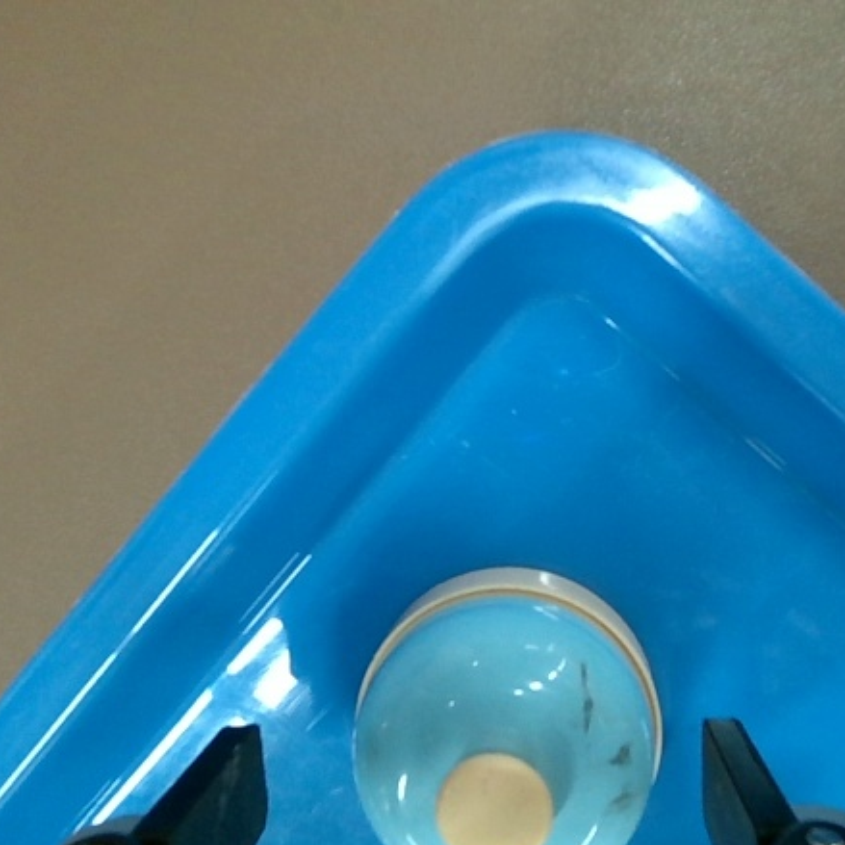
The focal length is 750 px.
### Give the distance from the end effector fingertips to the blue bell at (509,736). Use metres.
0.034 m

